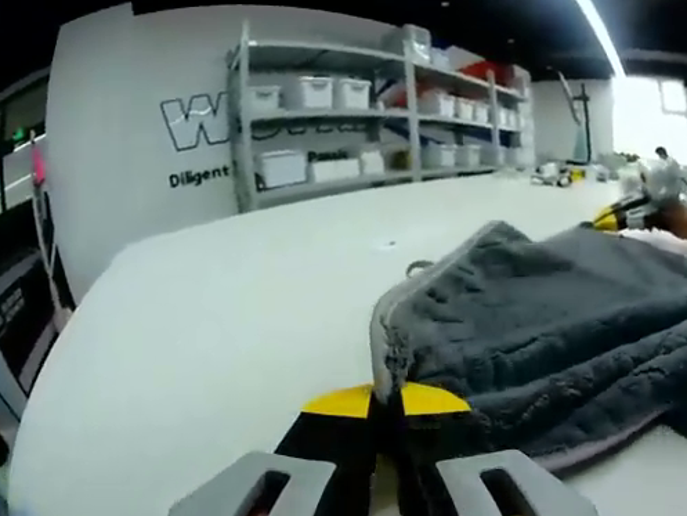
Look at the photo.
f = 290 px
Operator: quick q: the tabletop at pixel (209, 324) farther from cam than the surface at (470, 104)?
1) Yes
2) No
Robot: 2
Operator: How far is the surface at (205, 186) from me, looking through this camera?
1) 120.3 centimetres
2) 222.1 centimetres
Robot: 2
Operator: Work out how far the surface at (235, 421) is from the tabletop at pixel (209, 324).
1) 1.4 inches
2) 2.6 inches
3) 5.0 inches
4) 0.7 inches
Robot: 3
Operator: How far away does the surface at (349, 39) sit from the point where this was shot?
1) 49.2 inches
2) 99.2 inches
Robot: 2
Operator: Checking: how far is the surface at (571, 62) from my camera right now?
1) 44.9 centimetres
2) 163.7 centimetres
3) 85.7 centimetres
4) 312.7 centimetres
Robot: 4
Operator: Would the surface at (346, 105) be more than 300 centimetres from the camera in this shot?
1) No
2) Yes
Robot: 1
